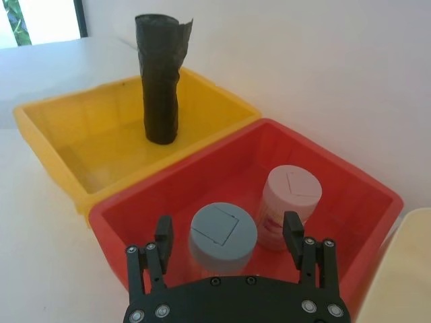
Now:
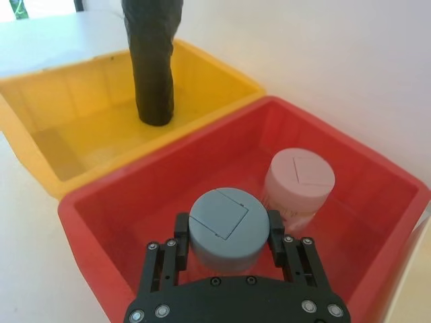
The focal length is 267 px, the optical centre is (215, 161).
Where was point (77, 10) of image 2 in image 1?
[82, 36]
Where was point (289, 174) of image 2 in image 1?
[283, 187]
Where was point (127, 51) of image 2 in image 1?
[137, 78]
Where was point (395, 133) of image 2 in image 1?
[374, 151]
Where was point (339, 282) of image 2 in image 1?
hidden
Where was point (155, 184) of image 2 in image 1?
[166, 196]
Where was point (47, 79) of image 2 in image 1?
[66, 103]
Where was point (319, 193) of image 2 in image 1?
[309, 203]
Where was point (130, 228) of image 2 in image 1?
[143, 236]
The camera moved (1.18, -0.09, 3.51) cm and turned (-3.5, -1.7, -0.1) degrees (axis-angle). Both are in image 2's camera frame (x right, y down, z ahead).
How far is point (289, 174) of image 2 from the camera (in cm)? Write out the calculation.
Same point in image 1: (283, 187)
Lens distortion: small
Without the rotation = (283, 187) rotated by (3.5, 1.7, 0.1) degrees = (291, 171)
Disparity in y = 171 - 174 = -3 px, too small to triangulate
Estimated depth ≈ 20.1 cm
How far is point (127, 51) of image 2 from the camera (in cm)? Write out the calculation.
Same point in image 1: (137, 78)
Lens distortion: small
Without the rotation = (137, 78) rotated by (3.5, 1.7, 0.1) degrees = (144, 60)
Disparity in x = 144 - 127 = 17 px
Pixels from centre = 144 - 215 = -71 px
Depth = (focal length × move right - pixels from centre × move ahead) / disparity = (267 × 1.18 - (-71) × 3.51) / 17 = (315.06 - (-249.21)) / 17 = 564.27 / 17 = 33.2 cm
